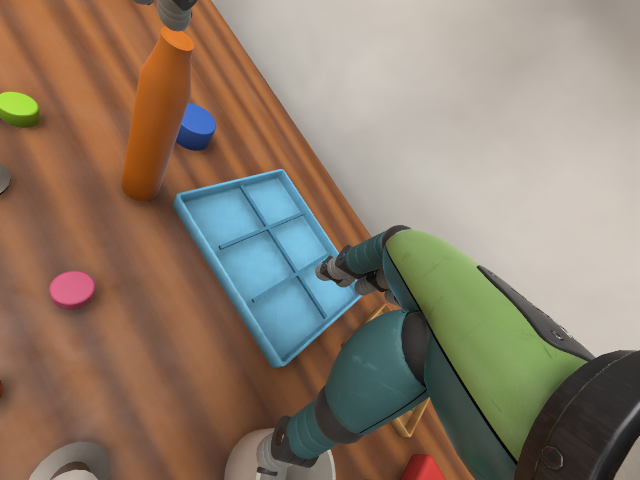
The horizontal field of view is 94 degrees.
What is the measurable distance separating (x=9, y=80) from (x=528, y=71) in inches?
27.90

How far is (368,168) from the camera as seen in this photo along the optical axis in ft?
2.53

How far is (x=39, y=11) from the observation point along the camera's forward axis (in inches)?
13.50

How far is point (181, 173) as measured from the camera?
1.161ft

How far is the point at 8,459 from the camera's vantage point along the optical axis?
190mm

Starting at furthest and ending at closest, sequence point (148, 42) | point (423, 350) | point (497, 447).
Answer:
point (148, 42) → point (423, 350) → point (497, 447)

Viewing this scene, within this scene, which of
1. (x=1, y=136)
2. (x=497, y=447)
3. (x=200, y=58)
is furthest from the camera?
(x=200, y=58)

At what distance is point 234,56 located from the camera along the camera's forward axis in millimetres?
516

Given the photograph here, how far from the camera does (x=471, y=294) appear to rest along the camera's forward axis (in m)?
0.09

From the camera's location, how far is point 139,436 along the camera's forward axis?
0.754 ft

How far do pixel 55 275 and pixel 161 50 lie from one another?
7.70 inches

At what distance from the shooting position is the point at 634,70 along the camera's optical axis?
442mm

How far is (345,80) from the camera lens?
728 mm

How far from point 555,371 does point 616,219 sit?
63.5cm

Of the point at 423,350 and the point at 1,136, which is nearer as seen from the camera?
the point at 423,350

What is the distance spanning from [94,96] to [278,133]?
24.1 cm

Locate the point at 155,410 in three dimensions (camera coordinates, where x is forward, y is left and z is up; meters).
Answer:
(0.242, 0.133, -0.138)

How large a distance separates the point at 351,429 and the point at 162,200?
0.31 metres

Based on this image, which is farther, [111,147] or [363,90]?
[363,90]

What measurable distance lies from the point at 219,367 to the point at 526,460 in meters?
0.28

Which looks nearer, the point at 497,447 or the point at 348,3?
the point at 497,447

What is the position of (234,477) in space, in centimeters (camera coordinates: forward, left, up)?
(22.8, 6.5, -18.0)

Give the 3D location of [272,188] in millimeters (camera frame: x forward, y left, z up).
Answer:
(420, 66, 72)
